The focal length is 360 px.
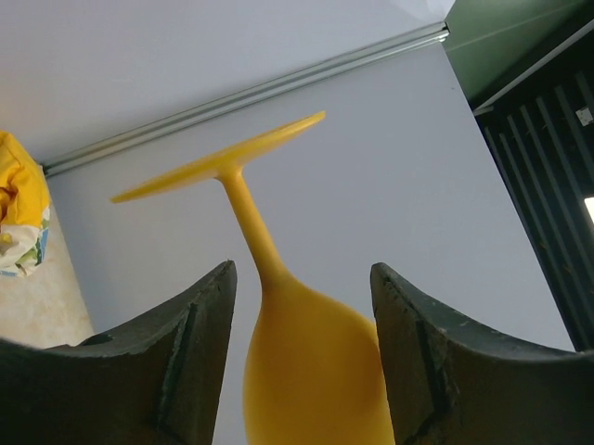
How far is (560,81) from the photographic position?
2087 mm

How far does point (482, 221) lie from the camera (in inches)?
32.02

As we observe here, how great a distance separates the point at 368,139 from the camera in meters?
0.826

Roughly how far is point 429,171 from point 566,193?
215.2cm

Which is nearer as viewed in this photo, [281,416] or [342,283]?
[281,416]

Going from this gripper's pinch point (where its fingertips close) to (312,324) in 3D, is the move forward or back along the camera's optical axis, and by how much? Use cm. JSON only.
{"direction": "back", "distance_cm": 2.3}

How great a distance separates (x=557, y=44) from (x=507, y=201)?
152.6cm

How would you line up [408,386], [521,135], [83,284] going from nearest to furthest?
[408,386]
[83,284]
[521,135]

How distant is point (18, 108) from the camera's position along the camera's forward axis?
59.6 centimetres

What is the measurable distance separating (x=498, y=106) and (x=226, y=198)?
8.585 feet

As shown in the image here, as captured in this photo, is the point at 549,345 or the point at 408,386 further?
the point at 549,345

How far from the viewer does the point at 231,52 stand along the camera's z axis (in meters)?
0.663

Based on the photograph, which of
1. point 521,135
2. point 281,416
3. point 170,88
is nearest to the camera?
point 281,416

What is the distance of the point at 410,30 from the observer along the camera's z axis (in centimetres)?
82.6

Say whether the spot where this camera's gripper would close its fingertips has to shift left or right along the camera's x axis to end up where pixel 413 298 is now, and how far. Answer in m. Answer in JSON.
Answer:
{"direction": "right", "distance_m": 0.030}

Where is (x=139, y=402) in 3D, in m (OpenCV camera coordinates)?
(-0.028, 0.031, 0.062)

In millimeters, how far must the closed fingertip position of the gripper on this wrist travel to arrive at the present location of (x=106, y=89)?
648

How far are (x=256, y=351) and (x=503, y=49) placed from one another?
201.1 cm

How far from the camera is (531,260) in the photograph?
808 millimetres

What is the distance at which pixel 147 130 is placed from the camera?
80.0cm

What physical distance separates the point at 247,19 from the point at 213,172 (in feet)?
1.888

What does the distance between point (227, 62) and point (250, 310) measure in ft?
1.668

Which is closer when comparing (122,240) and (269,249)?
(269,249)

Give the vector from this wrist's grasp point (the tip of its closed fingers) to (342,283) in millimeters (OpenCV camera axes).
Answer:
(90, 113, 648)

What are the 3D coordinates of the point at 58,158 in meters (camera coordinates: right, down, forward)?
(-0.538, -0.142, 0.796)

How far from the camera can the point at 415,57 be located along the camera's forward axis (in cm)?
84.7

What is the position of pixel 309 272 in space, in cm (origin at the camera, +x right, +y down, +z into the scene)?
(1.7, 10.8, 79.9)
